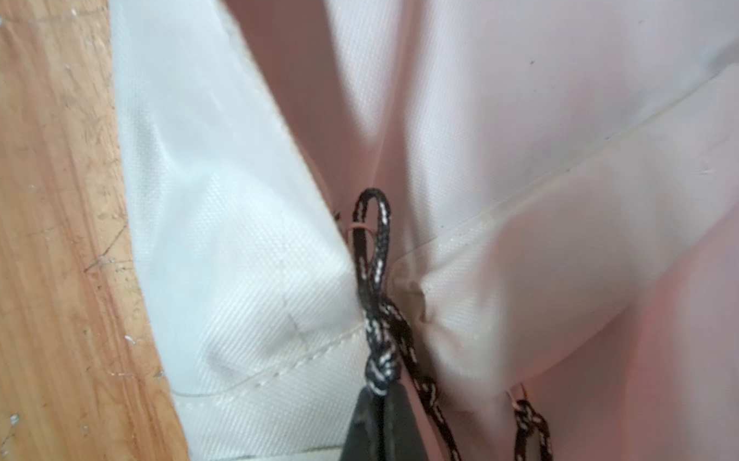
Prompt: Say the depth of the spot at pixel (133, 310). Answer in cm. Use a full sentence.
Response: From the viewpoint of this photo, the spot at pixel (133, 310) is 16.7 cm away.

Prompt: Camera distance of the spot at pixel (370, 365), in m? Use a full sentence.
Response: The depth of the spot at pixel (370, 365) is 0.091 m.

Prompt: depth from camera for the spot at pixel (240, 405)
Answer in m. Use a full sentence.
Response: The z-distance from the camera to the spot at pixel (240, 405) is 0.099 m.

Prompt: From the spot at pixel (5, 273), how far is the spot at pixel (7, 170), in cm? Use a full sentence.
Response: The straight-line distance between the spot at pixel (5, 273) and the spot at pixel (7, 170) is 4.0 cm.

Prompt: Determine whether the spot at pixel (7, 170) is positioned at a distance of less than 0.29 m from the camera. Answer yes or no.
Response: yes

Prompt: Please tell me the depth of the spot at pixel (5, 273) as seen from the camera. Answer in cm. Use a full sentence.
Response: Measured from the camera, the spot at pixel (5, 273) is 15.8 cm away.

